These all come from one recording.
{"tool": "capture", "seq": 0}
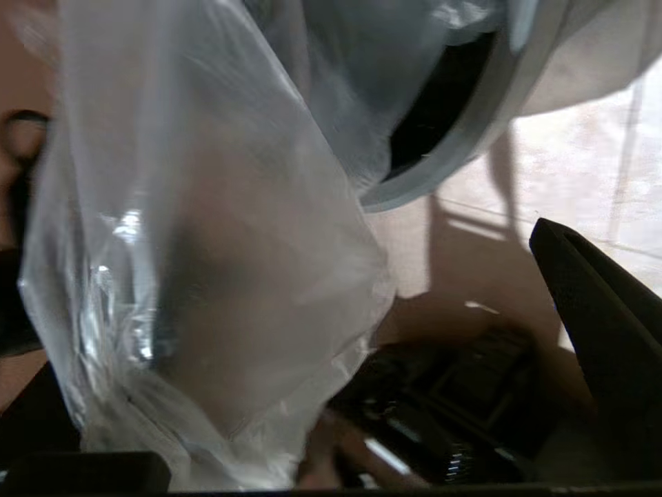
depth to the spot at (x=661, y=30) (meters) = 0.327
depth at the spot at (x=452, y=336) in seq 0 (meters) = 0.710
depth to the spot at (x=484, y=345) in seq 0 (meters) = 0.549
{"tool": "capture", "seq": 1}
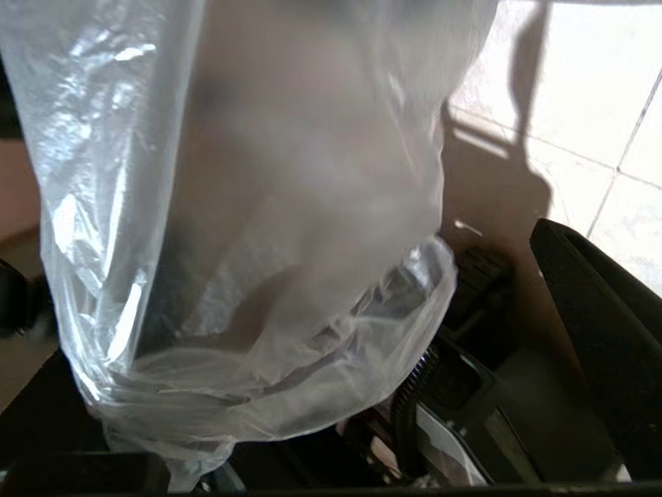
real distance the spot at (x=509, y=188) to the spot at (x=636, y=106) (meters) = 0.163
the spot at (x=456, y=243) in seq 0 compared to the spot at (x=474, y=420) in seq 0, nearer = spot at (x=474, y=420) in seq 0
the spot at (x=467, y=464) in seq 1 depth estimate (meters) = 0.409
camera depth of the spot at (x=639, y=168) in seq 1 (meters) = 0.409
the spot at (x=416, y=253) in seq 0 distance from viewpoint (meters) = 0.669
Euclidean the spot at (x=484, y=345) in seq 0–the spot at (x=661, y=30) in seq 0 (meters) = 0.363
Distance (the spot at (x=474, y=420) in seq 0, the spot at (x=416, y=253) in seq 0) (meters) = 0.253
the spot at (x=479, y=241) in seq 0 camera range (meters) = 0.565
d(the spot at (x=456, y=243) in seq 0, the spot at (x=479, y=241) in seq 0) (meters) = 0.037
